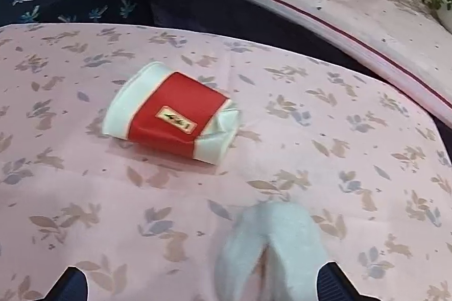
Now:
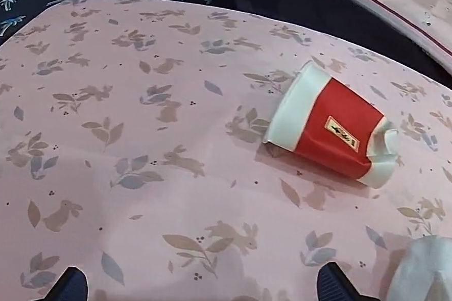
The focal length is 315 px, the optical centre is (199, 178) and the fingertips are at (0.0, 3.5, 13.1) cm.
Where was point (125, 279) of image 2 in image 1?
[2, 252]
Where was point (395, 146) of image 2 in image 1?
[230, 124]
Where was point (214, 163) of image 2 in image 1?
[72, 158]
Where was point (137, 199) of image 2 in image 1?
[14, 191]
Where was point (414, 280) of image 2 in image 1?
[244, 244]
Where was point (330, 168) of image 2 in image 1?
[169, 152]
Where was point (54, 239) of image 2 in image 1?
out of view
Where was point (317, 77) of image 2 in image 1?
[157, 73]
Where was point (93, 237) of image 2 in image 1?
out of view
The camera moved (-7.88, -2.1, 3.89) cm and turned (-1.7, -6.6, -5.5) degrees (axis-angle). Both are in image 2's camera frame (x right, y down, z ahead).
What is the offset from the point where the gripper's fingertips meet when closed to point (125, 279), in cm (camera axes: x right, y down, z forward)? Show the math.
Match in image 1: (2, 252)
Lens distortion: too large to triangulate
Estimated depth ≈ 16.0 cm
Right of the camera ≈ -4.0 cm
Down from the camera ≈ 5.4 cm
From the fingertips = (right, down, depth) − fingertips = (-4.0, 5.4, 16.0) − (0.0, 3.5, 13.1) = (-4.0, 1.9, 2.9) cm
If I closed now, would that point be between the fingertips? no
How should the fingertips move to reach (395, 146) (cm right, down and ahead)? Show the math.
Match in image 1: (230, 124)
Lens distortion: too large to triangulate
Estimated depth ≈ 18.1 cm
Right of the camera ≈ 13.1 cm
Down from the camera ≈ -2.2 cm
From the fingertips = (right, down, depth) − fingertips = (13.1, -2.2, 18.1) − (0.0, 3.5, 13.1) = (13.1, -5.7, 5.0) cm
If I closed now, would that point be between the fingertips? no
